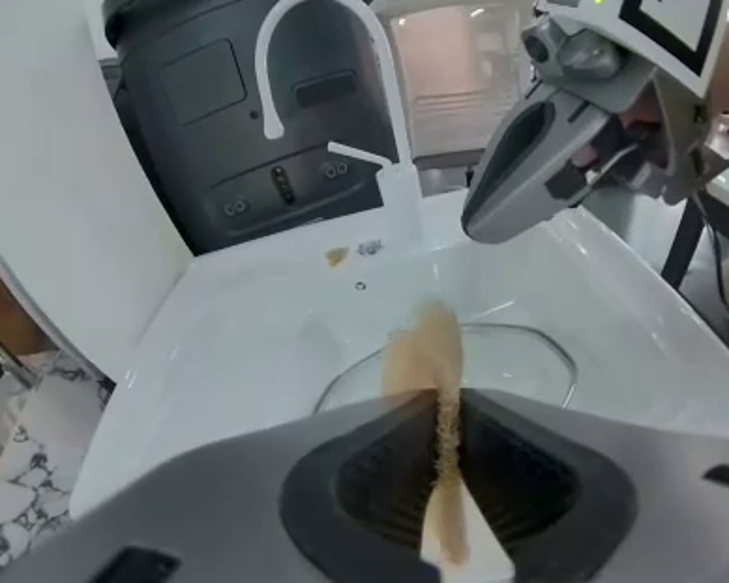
[request] So how far away from us is the lid at <497, 355> in this picture? Report lengths in cm. Tell me briefly.
[reply] 38.7 centimetres from the camera.
[request] What is the distance between the camera and the surface at <559, 237>? Report lengths in cm. Tell me briefly.
[reply] Its depth is about 30.7 centimetres.
[request] The surface at <355, 398> to the surface at <250, 225>, how far? Report lengths in cm. Tell me briefly.
[reply] I'd say 44.6 centimetres.
[request] At what distance from the camera does the dark grey bin at <235, 83> appear? Report lengths in cm. Tell me briefly.
[reply] The camera is 44.7 centimetres from the dark grey bin at <235, 83>.
[request] Find the distance between the surface at <675, 394> and the camera. Report lengths in cm. Tell me briefly.
[reply] The surface at <675, 394> sits about 14.3 centimetres away.
[request] How far does the camera sit from the surface at <237, 45>? Report lengths in cm. Tell me briefly.
[reply] It's 40.2 centimetres away.
